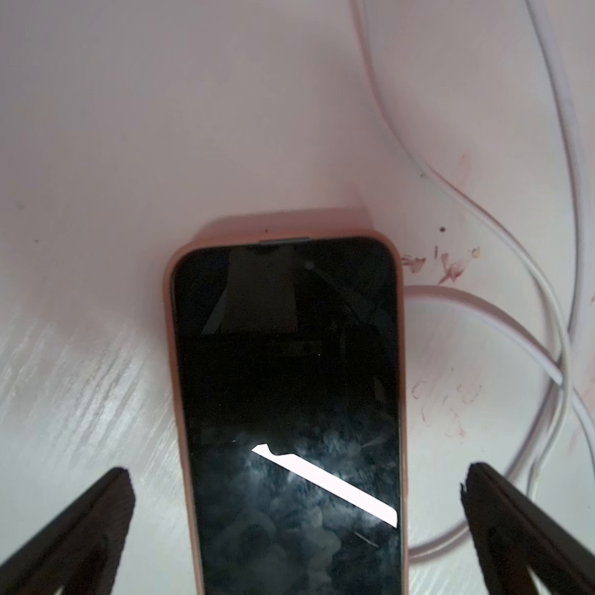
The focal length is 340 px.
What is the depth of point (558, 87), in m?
0.126
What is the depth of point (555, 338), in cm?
13.8
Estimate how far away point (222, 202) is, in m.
0.112
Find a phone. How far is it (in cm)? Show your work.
Pixel: (287, 315)
Edges: (177, 419), (403, 412)
Apparent size = √((403 − 177)² + (419 − 412)²) = 226 px
Real size ≈ 7.5 cm
Depth = focal length × real size ÷ apparent size = 340 × 7.5 ÷ 226 = 11.3 cm
